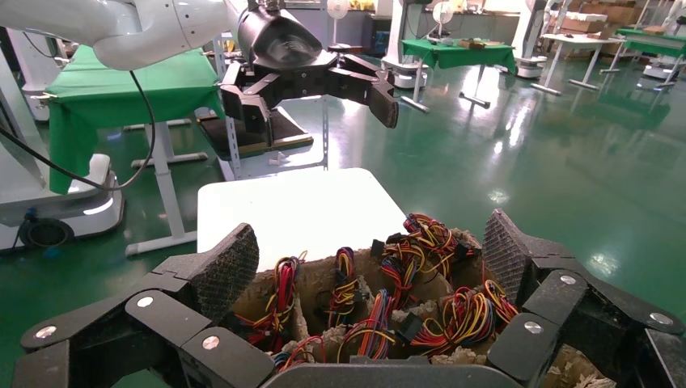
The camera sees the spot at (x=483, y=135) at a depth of 3.06m.
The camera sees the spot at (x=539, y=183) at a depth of 2.40m.
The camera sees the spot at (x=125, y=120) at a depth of 1.42m.
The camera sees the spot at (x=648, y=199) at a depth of 2.25m.
